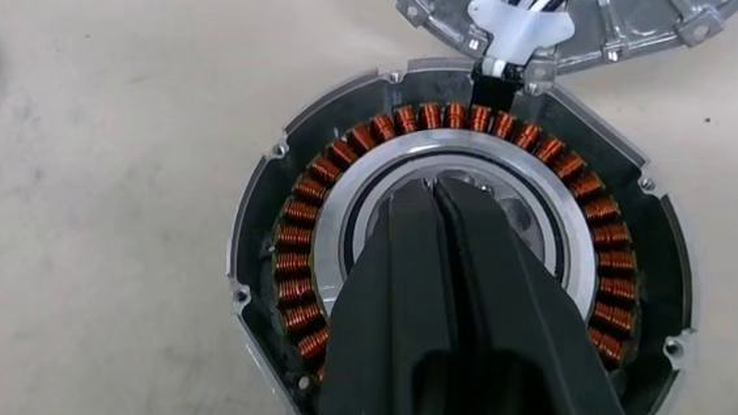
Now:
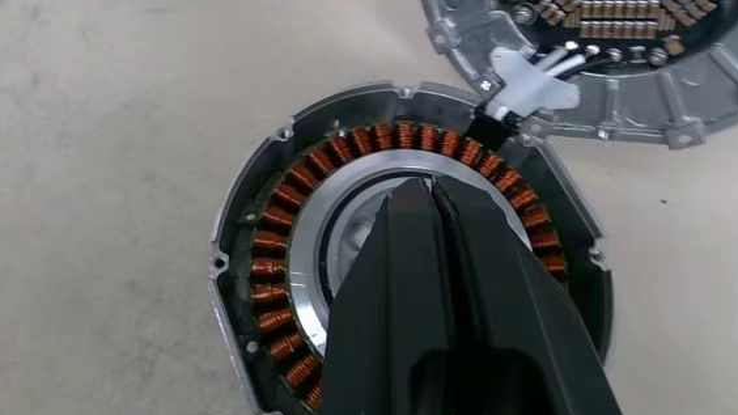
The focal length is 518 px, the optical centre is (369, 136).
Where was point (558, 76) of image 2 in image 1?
[543, 9]
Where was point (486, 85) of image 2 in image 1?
[473, 44]
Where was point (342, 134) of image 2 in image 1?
[342, 136]
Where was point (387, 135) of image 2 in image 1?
[389, 124]
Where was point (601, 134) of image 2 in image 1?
[610, 56]
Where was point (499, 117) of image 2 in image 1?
[498, 73]
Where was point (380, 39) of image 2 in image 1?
[364, 43]
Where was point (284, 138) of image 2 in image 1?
[281, 154]
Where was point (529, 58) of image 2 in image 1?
[508, 0]
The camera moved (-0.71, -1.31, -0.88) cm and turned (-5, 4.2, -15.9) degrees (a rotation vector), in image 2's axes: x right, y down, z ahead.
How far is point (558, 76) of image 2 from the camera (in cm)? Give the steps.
In image 1: (543, 9)
Lens distortion: small
Corrected for the turn = (543, 9) rotated by (5, -4.2, 15.9) degrees = (539, 12)
Disparity in y = 12 − 76 = -64 px
Pixels from centre = 12 − 136 = -124 px
Depth = (focal length × move down − pixels from centre × move ahead) ÷ disparity = (518 × (-1.31) − (-124) × (-0.88)) ÷ (-64) = (-678.58 − 109.12) ÷ (-64) = -787.7 ÷ (-64) = 12.3 cm
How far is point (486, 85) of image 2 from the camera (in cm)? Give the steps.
In image 1: (473, 44)
Lens distortion: small
Corrected for the turn = (473, 44) rotated by (5, -4.2, 15.9) degrees = (463, 26)
Disparity in y = 26 − 85 = -59 px
Pixels from centre = 26 − 136 = -110 px
Depth = (focal length × move down − pixels from centre × move ahead) ÷ disparity = (518 × (-1.31) − (-110) × (-0.88)) ÷ (-59) = (-678.58 − 96.8) ÷ (-59) = -775.38 ÷ (-59) = 13.1 cm
